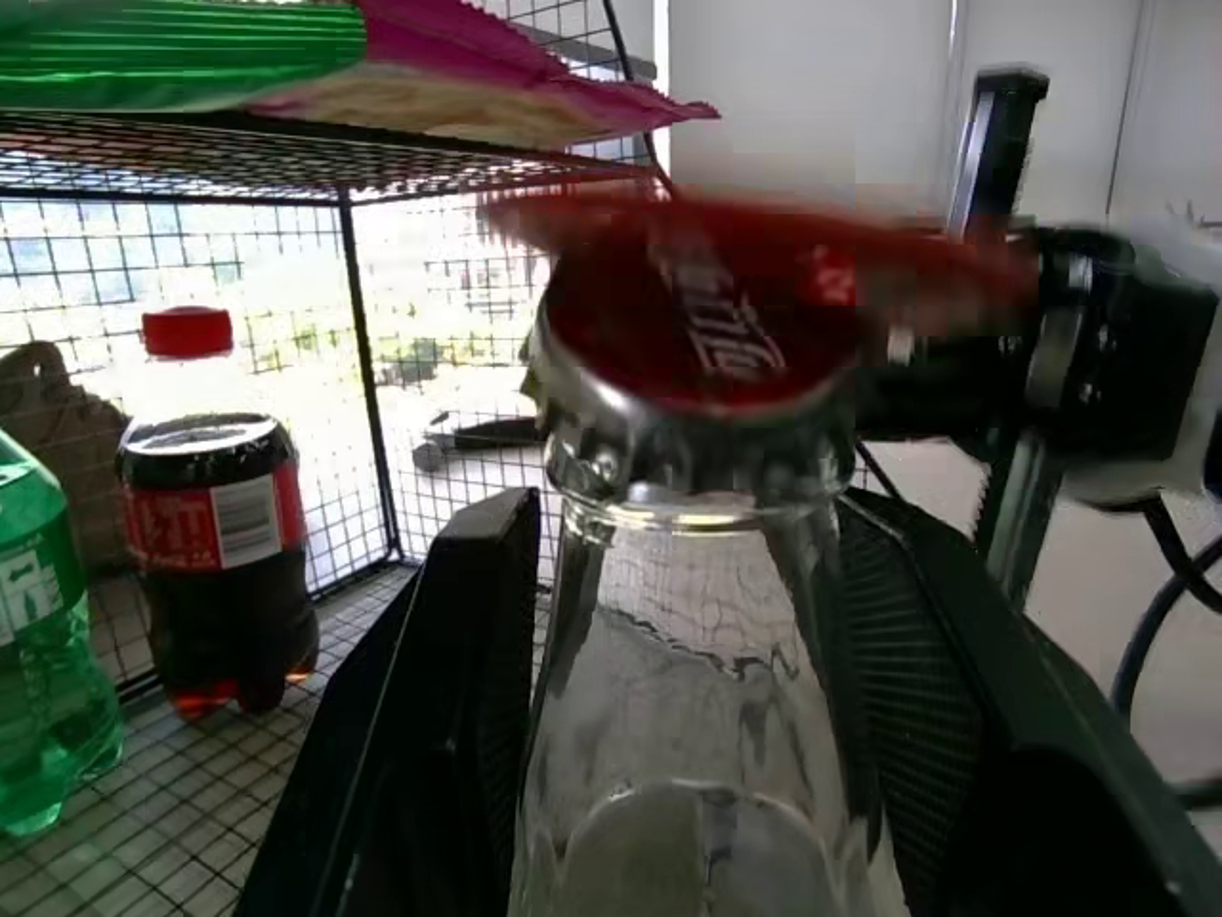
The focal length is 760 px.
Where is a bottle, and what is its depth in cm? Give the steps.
Position in the image: (205, 463)
Endpoints: (188, 308), (235, 697)
Apparent size = √((235 - 188)² + (697 - 308)²) = 392 px
Actual size ≈ 15.3 cm
Distance = focal length · actual size / apparent size = 760 · 15.3 / 392 = 29.7 cm
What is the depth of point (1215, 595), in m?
0.212
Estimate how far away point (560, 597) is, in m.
0.083
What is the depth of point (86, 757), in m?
0.259
